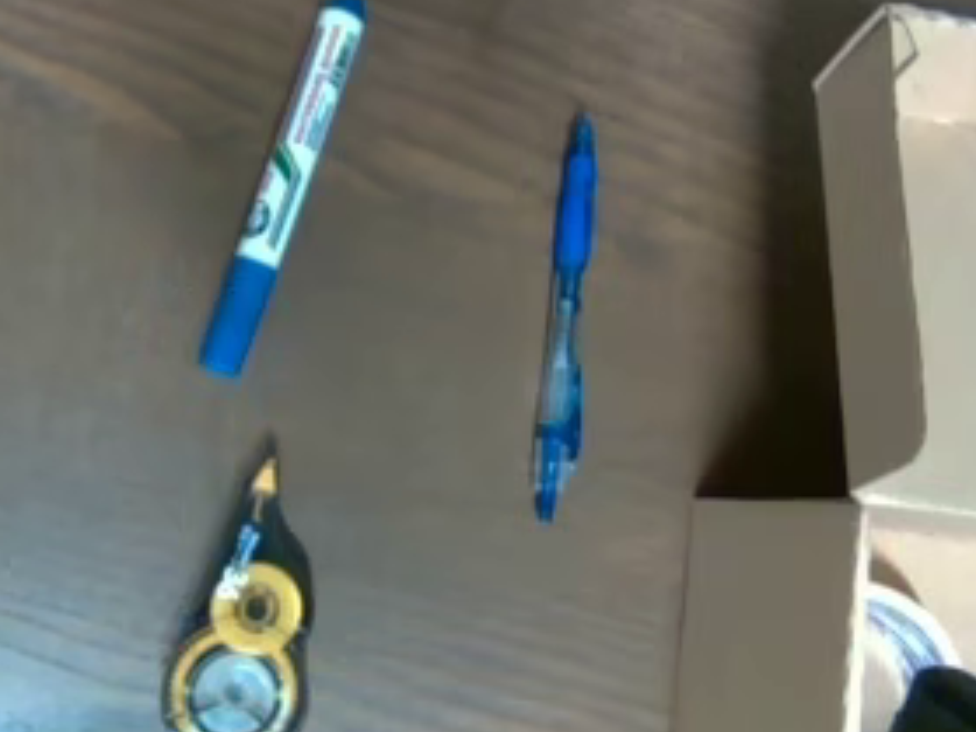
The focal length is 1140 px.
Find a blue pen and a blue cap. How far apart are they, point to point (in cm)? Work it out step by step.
Blue pen: pixel (575, 197), depth ≈ 40.8 cm
Blue cap: pixel (232, 323), depth ≈ 37.6 cm
Offset in the image plane ≈ 12.7 cm
Depth offset = 40.8 - 37.6 = 3.2 cm
Total distance = √(offset in the image plane² + depth offset²) = √(12.7² + 3.2²) = 13.1 cm
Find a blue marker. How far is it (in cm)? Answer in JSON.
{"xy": [288, 169], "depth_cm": 38.3}
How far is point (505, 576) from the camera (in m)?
0.390
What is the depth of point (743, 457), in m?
0.411
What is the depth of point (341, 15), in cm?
39.4
